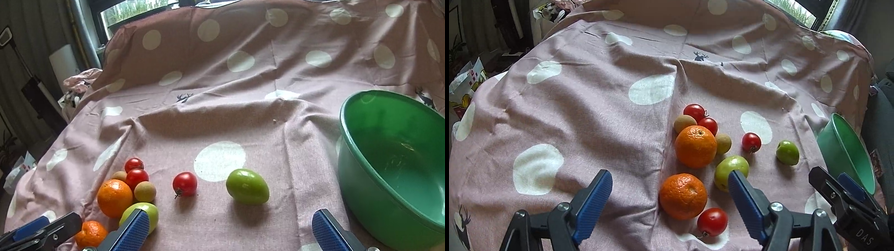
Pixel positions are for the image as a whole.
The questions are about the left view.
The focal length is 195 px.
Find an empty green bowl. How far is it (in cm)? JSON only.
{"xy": [353, 171], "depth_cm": 13.4}
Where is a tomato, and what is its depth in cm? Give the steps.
Location: (185, 184)
Endpoints: (185, 171), (185, 196)
Size in the image = 196 - 171 = 25 px
True size ≈ 2.8 cm
Depth = focal length * true size / size in the image = 195 * 2.8 / 25 = 21.8 cm
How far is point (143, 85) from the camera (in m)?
0.493
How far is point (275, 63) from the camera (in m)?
0.415
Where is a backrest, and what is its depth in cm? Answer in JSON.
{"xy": [264, 32], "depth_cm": 44.8}
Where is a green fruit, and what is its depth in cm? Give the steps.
Location: (247, 186)
Endpoints: (227, 177), (268, 198)
Size in the image = sqrt((268 - 227)^2 + (198 - 177)^2) = 46 px
True size ≈ 4.6 cm
Depth = focal length * true size / size in the image = 195 * 4.6 / 46 = 19.5 cm
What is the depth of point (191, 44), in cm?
49.4
